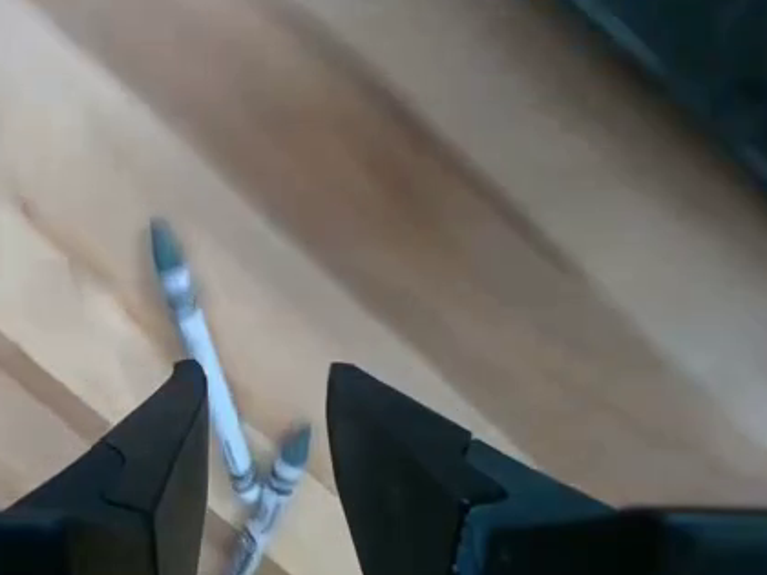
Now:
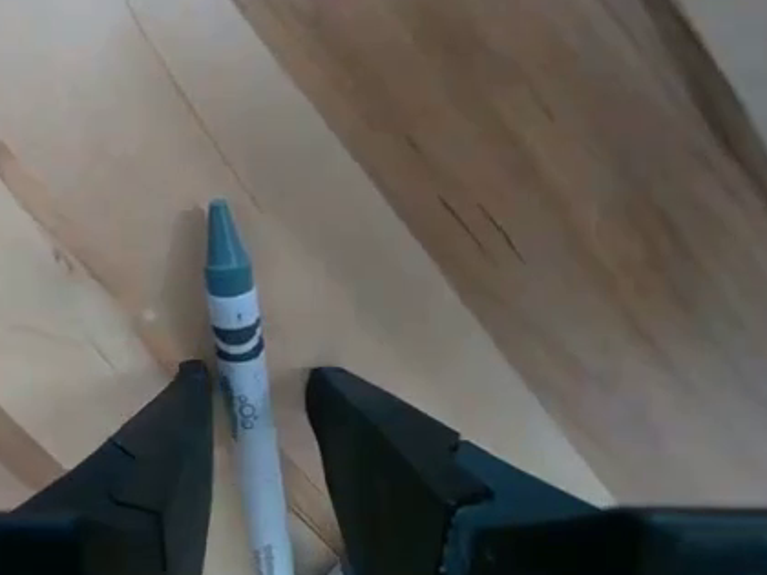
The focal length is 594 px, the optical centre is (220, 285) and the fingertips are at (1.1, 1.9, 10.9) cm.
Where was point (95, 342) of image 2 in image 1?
[104, 321]
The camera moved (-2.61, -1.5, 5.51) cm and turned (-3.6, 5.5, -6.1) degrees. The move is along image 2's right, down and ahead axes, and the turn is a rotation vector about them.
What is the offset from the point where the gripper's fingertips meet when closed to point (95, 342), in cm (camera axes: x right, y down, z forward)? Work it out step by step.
Match in image 1: (104, 321)
Lens distortion: small
With the camera's turn undone = (104, 321) rotated by (3.6, -5.5, 6.1) degrees = (42, 268)
Parallax in y = 268 − 342 = -74 px
Pixels from centre = 268 − 285 = -17 px
Depth = (focal length × move down − pixels from centre × move ahead) ÷ parallax = (594 × (-1.5) − (-17) × 5.51) ÷ (-74) = (-891 − (-93.67)) ÷ (-74) = -797.33 ÷ (-74) = 10.8 cm
Right of the camera = (x − centre x) × depth ÷ focal length = (95 − 220) × 10.8 ÷ 594 = -2.3 cm
Down from the camera = (y − centre y) × depth ÷ focal length = (342 − 285) × 10.8 ÷ 594 = 1.0 cm
Offset = (right, down, depth) − fingertips = (-2.3, 1.0, 10.8) − (1.1, 1.9, 10.9) = (-3.4, -0.9, -0.1) cm
If I closed now, would that point be between the fingertips? maybe
